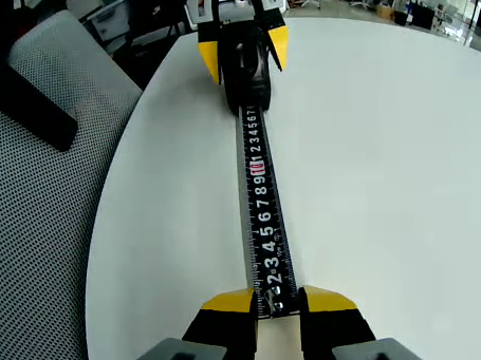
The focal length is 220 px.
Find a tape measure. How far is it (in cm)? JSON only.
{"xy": [272, 276], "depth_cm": 11.7}
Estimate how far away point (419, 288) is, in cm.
11.6
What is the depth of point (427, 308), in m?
0.107
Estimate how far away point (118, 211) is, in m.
0.164
